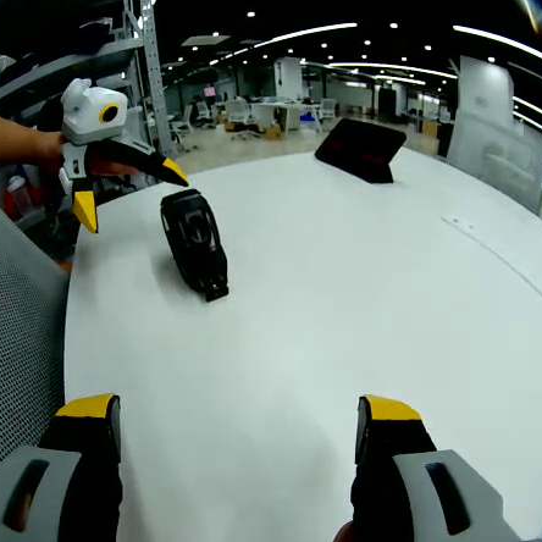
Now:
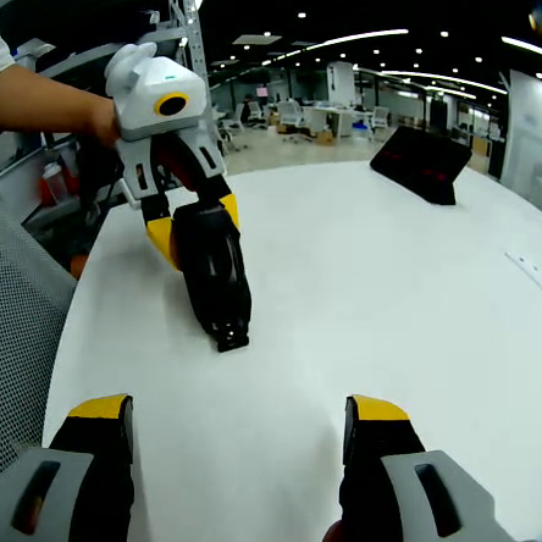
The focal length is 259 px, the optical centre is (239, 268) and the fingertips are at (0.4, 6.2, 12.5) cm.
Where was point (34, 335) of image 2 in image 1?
[36, 325]
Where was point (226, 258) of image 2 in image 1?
[207, 229]
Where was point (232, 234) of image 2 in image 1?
[209, 213]
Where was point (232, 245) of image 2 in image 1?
[210, 220]
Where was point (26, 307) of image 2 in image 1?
[26, 300]
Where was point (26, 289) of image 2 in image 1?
[25, 284]
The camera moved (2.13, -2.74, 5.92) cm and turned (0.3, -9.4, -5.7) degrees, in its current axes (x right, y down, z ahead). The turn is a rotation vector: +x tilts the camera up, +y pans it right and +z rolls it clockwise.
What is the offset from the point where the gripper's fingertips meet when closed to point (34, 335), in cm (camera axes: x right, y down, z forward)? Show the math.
In image 1: (36, 325)
Lens distortion: too large to triangulate
Depth by eye: about 20.8 cm
Right of the camera: about -22.0 cm
Down from the camera: about 7.2 cm
Offset = (right, down, depth) - fingertips = (-22.0, 7.2, 20.8) - (0.4, 6.2, 12.5) = (-22.4, 1.0, 8.3) cm
Between the fingers? no
